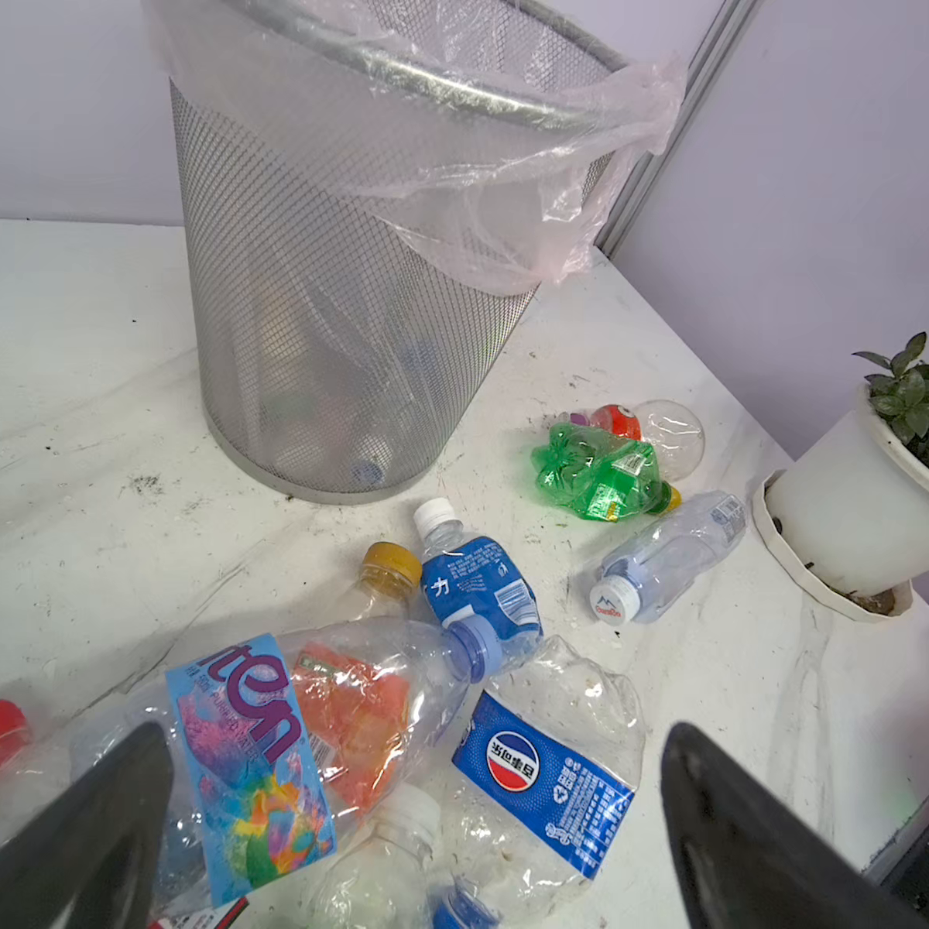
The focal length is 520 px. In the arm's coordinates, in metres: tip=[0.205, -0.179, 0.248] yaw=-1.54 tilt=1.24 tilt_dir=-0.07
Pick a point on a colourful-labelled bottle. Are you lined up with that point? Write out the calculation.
Colourful-labelled bottle: pixel (598, 469)
Spot straight below the gripper: (277, 905)
Offset right in the picture ~ 0.213 m
Offset up in the picture ~ 0.270 m
Picture right, in the arm's axes = (cos(yaw), sin(yaw)) = (cos(-1.54), sin(-1.54)) = (0.031, -1.000)
Picture up, in the arm's axes = (-sin(yaw), cos(yaw)) = (1.000, 0.031)
Move = offset right * picture right + offset up * picture up = 0.213 * (0.031, -1.000) + 0.270 * (1.000, 0.031) = (0.277, -0.205) m
Target = tip + move = (0.205, -0.179) + (0.277, -0.205) = (0.482, -0.384) m
Length of the move = sqrt(0.277**2 + (-0.205)**2) = 0.345 m
Lined up (within 0.02 m)? 0.345 >= 0.02, so no
